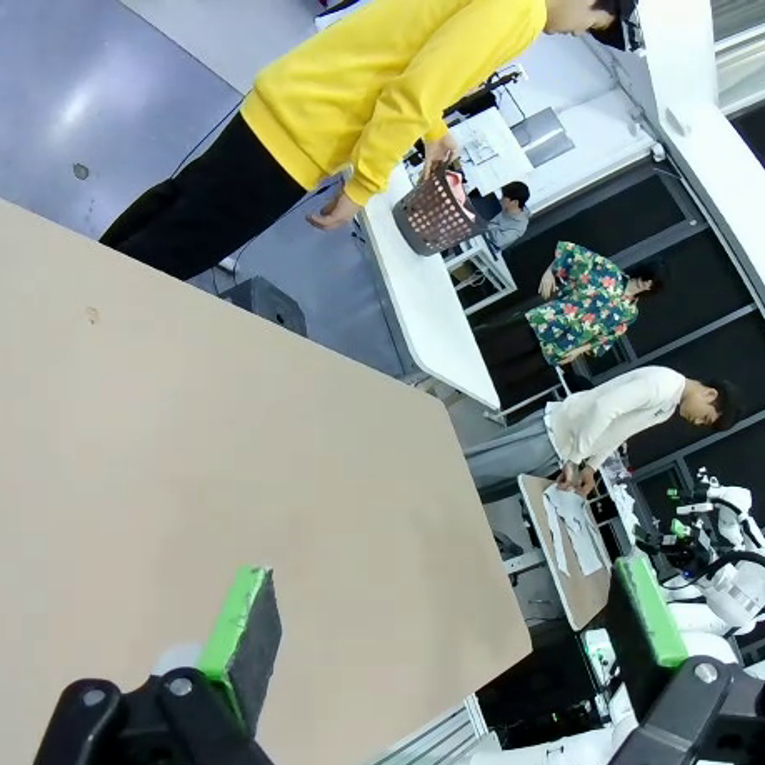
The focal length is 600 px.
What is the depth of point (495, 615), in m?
1.104
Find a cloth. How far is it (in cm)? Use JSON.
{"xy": [369, 87], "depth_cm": 108.8}
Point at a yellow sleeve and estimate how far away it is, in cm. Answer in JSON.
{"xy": [487, 32], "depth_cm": 99.4}
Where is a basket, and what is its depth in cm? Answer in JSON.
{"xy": [432, 217], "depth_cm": 166.0}
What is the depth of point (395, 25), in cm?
102.2
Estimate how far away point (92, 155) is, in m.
1.824
